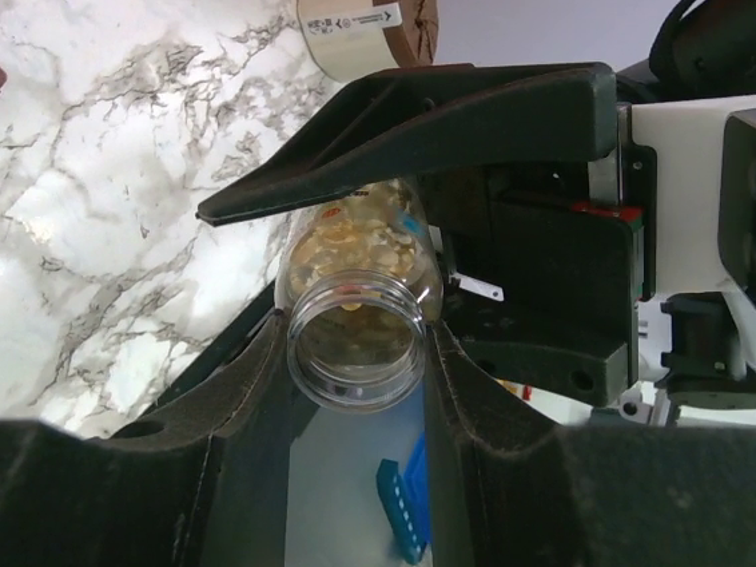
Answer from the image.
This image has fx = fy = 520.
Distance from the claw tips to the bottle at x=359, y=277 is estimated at 2.0 centimetres.
